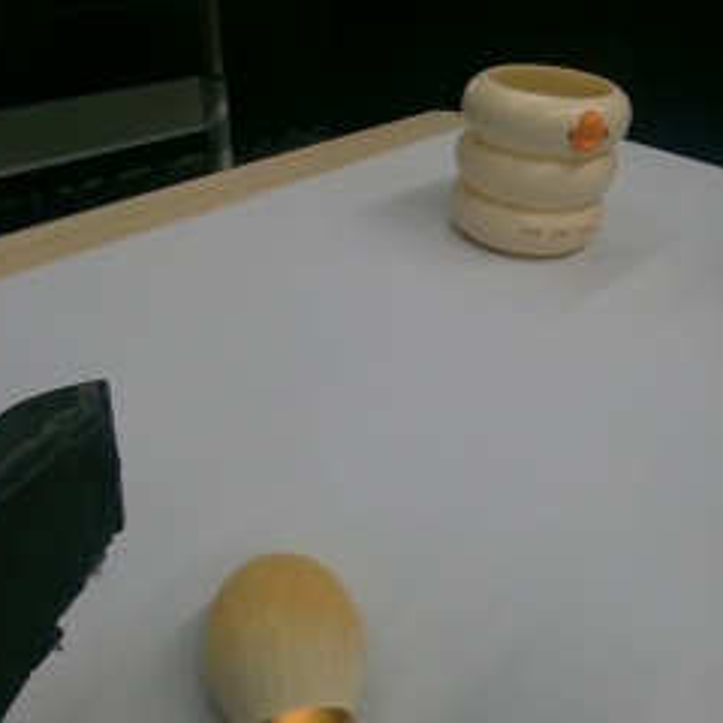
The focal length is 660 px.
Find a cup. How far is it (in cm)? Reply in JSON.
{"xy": [546, 112], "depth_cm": 36.6}
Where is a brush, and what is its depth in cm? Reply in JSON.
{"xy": [284, 643], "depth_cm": 17.7}
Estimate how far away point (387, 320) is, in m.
0.36
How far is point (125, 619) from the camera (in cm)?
21.2
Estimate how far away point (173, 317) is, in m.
0.35
